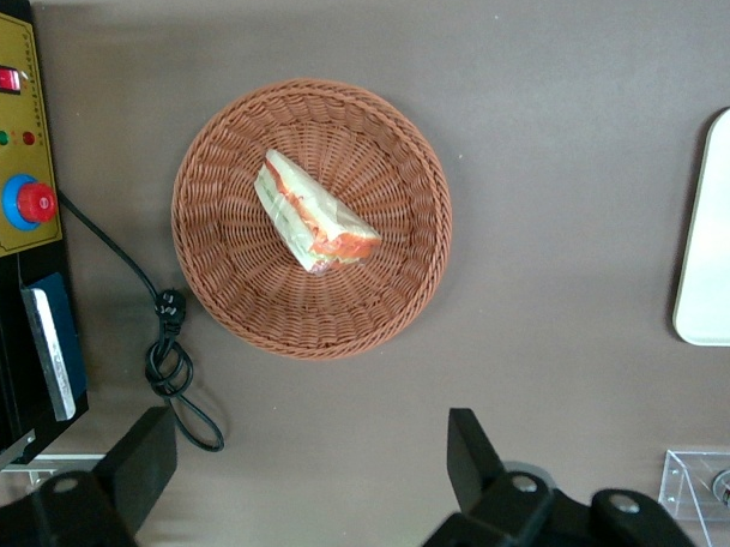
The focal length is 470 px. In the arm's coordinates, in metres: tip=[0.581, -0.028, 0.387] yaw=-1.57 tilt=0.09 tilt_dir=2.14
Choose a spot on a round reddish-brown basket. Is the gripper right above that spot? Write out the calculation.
Round reddish-brown basket: at (348, 137)
Spot straight below the gripper: (358, 254)
Error right in the image ≈ -0.015 m
Error up in the image ≈ 0.115 m
Image right, in the arm's axes = (cos(yaw), sin(yaw)) = (cos(-1.57), sin(-1.57)) = (0.001, -1.000)
Image up, in the arm's axes = (-sin(yaw), cos(yaw)) = (1.000, 0.001)
Move = error right · image right + error up · image up = -0.015 · (0.001, -1.000) + 0.115 · (1.000, 0.001) = (0.115, 0.015) m
Target = tip + move = (0.581, -0.028) + (0.115, 0.015) = (0.696, -0.013) m
Length of the move = √(0.115² + 0.015²) = 0.116 m
Lined up (within 0.02 m)? 0.116 ≥ 0.02, so no
